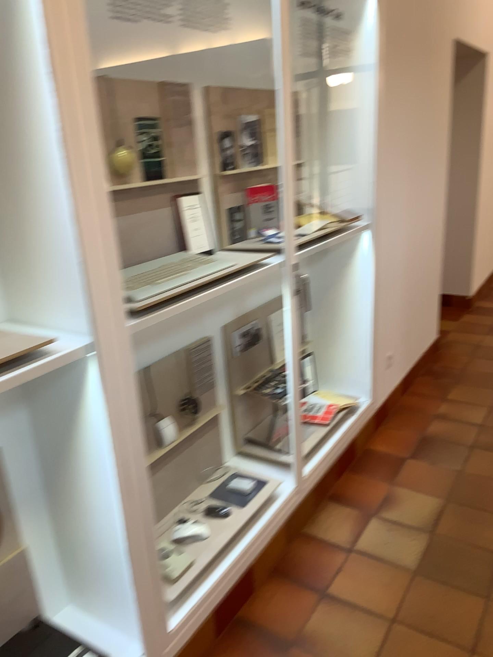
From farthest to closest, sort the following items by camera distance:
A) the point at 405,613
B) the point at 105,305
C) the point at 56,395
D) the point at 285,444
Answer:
the point at 285,444, the point at 405,613, the point at 56,395, the point at 105,305

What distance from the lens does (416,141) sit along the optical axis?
2.99 metres

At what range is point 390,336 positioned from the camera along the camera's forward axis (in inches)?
128

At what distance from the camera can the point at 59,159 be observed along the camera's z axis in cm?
114

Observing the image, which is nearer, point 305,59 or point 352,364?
point 305,59

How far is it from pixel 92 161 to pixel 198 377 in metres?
1.28

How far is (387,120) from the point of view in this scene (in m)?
2.96

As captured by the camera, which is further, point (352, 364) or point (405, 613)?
point (352, 364)

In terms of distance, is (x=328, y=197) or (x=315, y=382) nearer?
(x=328, y=197)

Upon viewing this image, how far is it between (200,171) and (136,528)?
127cm

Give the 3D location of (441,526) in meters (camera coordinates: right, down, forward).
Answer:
(0.81, 0.85, 2.27)

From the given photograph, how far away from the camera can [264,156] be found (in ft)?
7.46

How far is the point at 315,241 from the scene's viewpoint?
8.16ft

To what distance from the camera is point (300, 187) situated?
269 centimetres

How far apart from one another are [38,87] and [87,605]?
4.94ft

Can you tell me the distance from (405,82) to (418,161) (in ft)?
1.38

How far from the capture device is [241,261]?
6.22 ft

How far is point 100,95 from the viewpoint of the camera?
1614 mm

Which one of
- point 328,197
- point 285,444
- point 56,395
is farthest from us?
point 328,197

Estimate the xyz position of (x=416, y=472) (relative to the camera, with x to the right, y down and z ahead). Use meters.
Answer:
(0.82, 0.73, 2.63)

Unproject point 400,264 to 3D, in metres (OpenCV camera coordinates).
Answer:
(0.90, -0.33, 3.17)

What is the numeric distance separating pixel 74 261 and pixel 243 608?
1.40 metres

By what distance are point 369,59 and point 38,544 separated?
234cm
